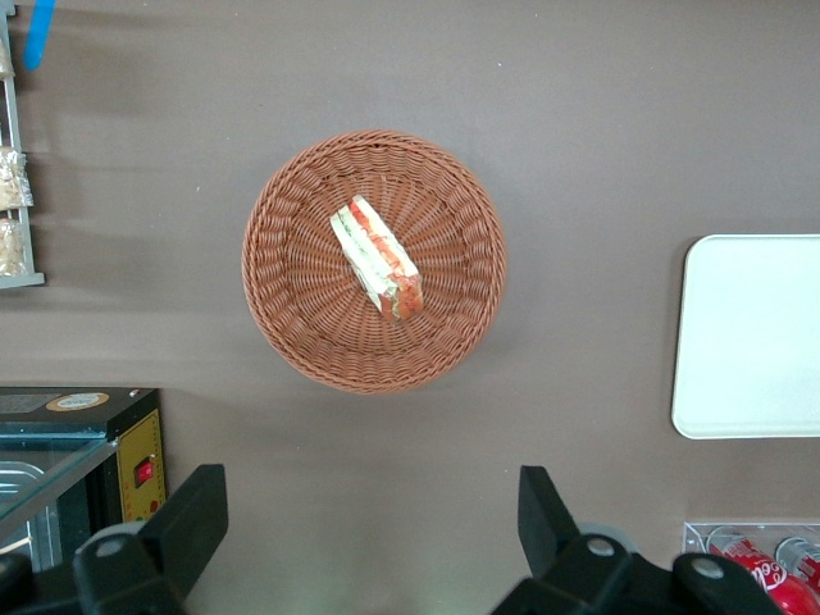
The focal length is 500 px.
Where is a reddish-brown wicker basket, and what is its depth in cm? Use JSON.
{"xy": [294, 320], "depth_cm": 59.3}
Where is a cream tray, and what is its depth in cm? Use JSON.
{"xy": [757, 333], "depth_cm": 63.3}
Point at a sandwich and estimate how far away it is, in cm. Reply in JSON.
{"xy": [377, 259], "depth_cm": 49.8}
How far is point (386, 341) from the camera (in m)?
0.611
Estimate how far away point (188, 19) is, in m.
0.559
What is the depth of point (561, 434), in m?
0.650
